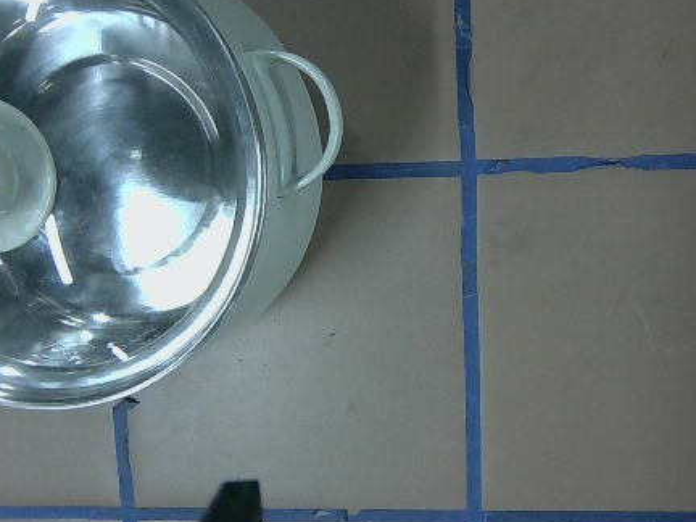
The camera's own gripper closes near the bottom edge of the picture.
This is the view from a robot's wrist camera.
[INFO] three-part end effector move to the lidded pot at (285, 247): 93 millimeters to the left; 21 millimeters up; 259 millimeters forward.
